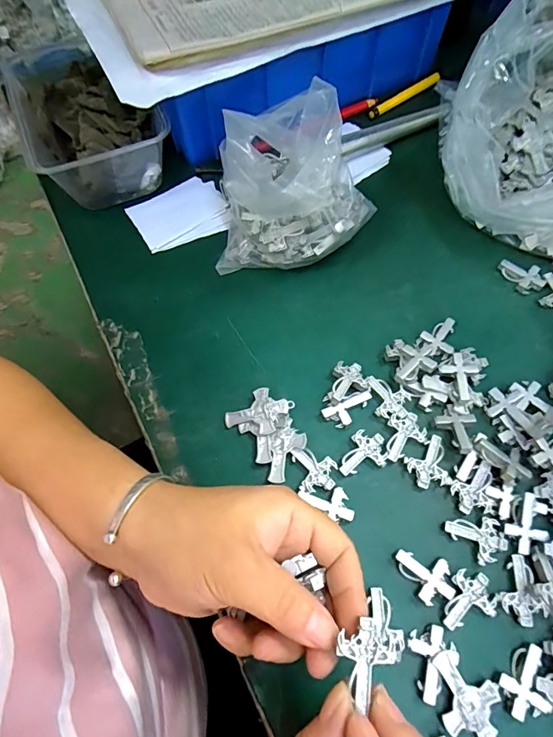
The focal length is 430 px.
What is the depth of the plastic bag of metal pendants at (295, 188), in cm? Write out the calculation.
Endpoints: (311, 81), (310, 265)
Real size ≈ 13.6 cm
Size in the image = √((311 − 310)² + (265 − 81)²) = 184 px
Depth = focal length × real size / size in the image = 430 × 13.6 / 184 = 31.8 cm
